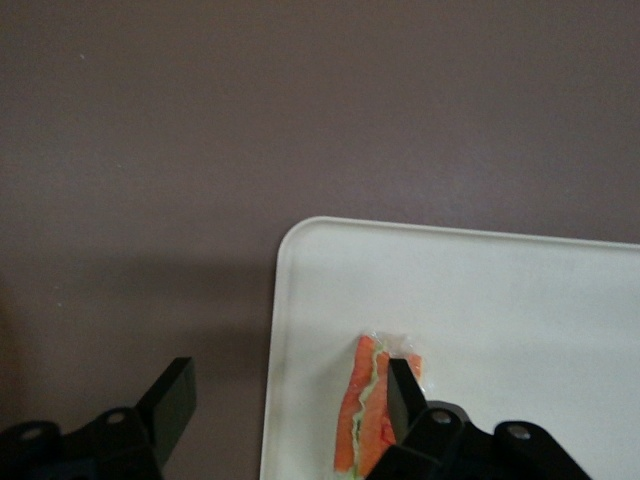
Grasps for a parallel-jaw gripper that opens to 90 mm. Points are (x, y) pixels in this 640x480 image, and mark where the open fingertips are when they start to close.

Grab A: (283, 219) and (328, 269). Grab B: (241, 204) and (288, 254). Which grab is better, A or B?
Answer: A

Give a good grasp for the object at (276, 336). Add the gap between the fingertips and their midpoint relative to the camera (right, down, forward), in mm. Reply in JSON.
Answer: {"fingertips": [[284, 218], [328, 270]], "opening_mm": 54, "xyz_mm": [-13, -1, 304]}

